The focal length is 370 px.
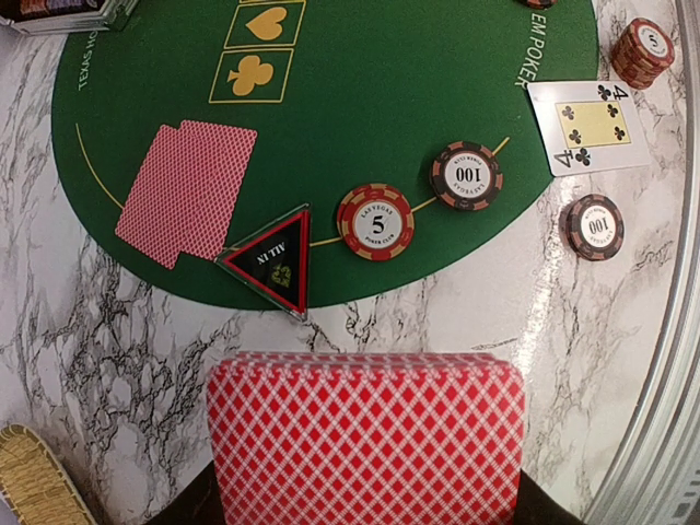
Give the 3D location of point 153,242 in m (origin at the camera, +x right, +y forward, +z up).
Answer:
(-0.141, 0.229, 0.019)

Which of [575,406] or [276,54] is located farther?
[276,54]

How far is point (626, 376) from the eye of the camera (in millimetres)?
195

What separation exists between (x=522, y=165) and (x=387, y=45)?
0.382 feet

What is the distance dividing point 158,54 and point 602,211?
1.116ft

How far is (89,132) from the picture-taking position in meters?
0.24

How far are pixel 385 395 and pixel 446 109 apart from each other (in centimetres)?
19.4

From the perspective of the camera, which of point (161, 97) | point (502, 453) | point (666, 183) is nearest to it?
point (502, 453)

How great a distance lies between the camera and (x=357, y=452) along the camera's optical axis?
0.207 feet

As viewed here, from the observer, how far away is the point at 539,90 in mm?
199

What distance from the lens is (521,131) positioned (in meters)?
0.20

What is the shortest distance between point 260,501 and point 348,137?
0.20m

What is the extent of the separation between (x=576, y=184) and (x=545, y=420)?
5.93 inches

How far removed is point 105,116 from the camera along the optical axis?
0.24m

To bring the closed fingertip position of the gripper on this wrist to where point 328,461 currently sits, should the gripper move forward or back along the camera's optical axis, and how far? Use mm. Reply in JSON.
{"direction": "back", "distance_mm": 29}

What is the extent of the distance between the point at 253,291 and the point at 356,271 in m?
0.07

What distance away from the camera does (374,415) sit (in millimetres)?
63

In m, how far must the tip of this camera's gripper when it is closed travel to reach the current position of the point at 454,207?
0.14

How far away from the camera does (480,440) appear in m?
0.06

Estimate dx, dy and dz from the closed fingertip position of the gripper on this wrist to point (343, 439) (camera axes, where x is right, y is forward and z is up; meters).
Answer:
(-0.003, -0.030, 0.022)

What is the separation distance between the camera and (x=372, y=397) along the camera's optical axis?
63mm

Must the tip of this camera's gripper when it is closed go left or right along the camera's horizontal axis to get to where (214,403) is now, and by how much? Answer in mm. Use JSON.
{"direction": "left", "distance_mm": 29}

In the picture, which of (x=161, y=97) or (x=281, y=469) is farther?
(x=161, y=97)

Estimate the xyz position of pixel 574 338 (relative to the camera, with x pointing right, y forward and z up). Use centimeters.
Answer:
(13.5, 20.0, -4.3)

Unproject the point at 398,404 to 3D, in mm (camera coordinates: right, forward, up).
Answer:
(7, 63, -24)

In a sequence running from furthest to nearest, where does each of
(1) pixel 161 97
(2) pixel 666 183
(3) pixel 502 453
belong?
(1) pixel 161 97 > (2) pixel 666 183 > (3) pixel 502 453
